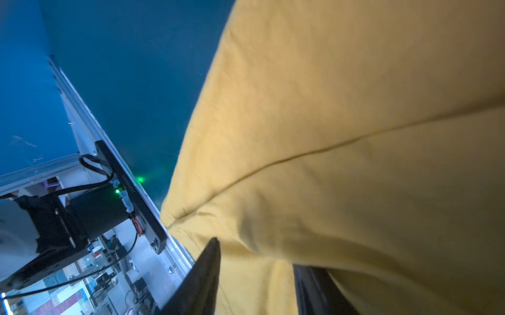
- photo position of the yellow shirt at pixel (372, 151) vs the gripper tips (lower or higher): Higher.
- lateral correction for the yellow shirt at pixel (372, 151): Right.
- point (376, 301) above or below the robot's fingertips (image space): Below.
